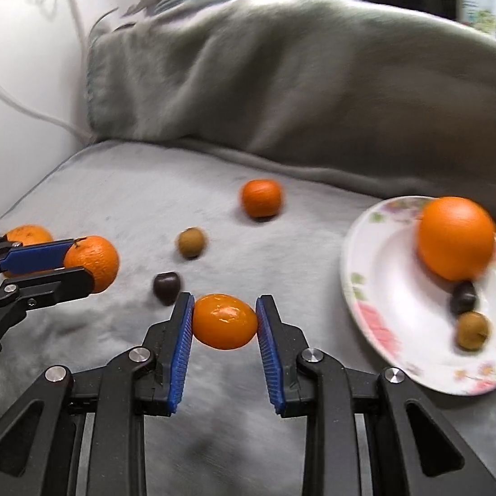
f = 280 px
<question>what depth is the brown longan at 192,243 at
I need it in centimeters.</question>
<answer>23.2</answer>
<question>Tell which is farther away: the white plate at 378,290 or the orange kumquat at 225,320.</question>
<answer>white plate</answer>
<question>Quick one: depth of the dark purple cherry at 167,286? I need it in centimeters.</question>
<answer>20.3</answer>
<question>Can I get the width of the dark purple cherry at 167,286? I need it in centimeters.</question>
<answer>2.4</answer>
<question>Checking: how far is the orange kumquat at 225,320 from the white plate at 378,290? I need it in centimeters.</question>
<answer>13.1</answer>
